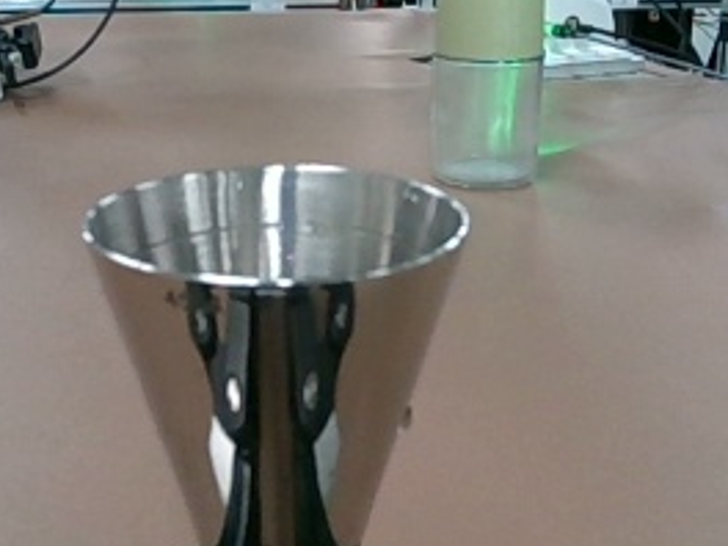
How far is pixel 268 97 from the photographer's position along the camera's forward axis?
3.290 feet

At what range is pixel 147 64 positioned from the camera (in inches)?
48.10

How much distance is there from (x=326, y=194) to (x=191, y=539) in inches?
6.87

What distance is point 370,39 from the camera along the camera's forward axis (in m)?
1.438

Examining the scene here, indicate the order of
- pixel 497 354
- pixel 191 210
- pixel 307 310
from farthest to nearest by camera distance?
pixel 497 354 → pixel 191 210 → pixel 307 310

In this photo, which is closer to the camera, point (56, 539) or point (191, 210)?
point (191, 210)

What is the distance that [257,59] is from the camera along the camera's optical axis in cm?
125.3

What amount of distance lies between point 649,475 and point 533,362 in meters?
0.093

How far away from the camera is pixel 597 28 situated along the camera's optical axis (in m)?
1.165

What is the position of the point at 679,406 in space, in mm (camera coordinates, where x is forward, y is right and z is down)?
(394, 115, 48)

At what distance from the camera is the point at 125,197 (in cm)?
15.3

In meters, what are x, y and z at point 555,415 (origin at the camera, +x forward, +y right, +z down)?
(0.385, 0.068, 0.050)

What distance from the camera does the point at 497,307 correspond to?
1.601 ft

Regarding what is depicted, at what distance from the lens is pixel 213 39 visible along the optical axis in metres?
1.429

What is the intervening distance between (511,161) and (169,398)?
1.921 feet

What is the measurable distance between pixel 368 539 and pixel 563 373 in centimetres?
13.7

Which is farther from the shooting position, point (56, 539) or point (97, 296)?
point (97, 296)

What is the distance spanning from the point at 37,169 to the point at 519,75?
1.092 ft

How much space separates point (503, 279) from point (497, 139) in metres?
0.190

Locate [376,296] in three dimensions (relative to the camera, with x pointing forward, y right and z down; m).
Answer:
(0.124, 0.001, 0.003)

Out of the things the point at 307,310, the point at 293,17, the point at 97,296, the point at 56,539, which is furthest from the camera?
the point at 293,17

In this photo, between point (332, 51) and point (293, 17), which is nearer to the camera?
point (332, 51)

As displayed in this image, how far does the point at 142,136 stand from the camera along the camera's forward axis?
2.732ft
